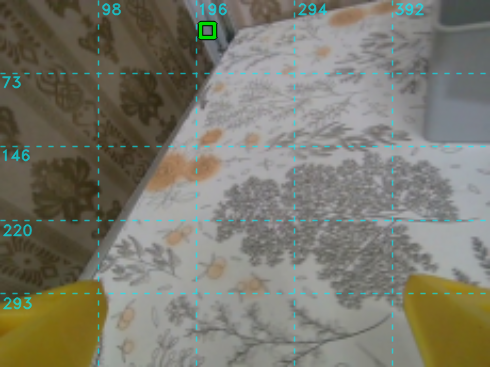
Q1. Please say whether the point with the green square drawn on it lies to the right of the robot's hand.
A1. No

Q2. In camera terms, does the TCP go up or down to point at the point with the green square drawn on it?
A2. Up

